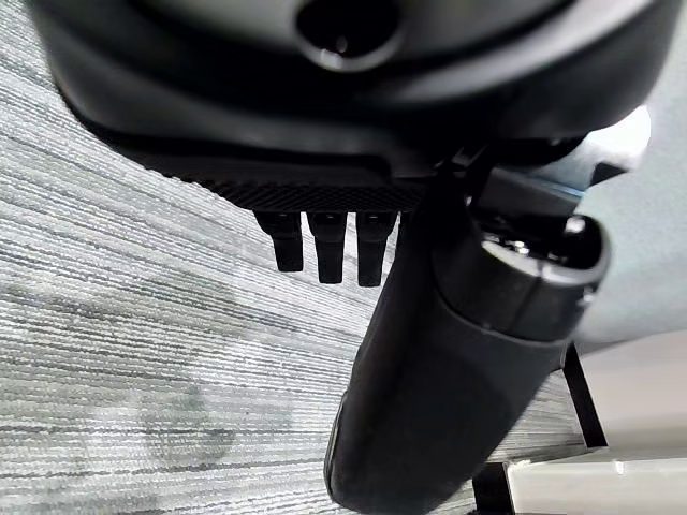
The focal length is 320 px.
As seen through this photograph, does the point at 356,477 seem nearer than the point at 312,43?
No

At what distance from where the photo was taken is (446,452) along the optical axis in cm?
7.2

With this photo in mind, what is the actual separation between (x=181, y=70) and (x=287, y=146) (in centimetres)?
1.8

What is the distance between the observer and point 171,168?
2.51 inches

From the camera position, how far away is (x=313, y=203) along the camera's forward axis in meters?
0.08

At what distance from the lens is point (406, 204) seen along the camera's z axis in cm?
7.6

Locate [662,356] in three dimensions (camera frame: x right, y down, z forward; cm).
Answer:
(73.0, 20.3, 77.1)

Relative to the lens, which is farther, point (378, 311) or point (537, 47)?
point (378, 311)

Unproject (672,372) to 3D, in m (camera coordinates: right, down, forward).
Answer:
(0.736, 0.236, 0.751)

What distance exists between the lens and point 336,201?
8.0cm

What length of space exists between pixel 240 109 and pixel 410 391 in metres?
0.06

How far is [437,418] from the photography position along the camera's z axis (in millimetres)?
68

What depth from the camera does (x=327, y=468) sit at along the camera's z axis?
0.09 meters

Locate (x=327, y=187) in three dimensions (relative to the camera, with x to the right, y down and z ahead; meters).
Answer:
(-0.007, -0.019, 0.072)

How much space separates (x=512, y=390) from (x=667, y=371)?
1.01 m

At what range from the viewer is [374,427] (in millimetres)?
74

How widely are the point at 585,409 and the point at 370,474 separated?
99.3cm

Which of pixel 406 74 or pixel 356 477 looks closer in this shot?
pixel 406 74

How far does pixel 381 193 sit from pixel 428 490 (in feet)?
0.24

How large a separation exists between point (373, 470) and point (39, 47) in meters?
0.30

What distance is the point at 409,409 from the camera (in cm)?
6.8
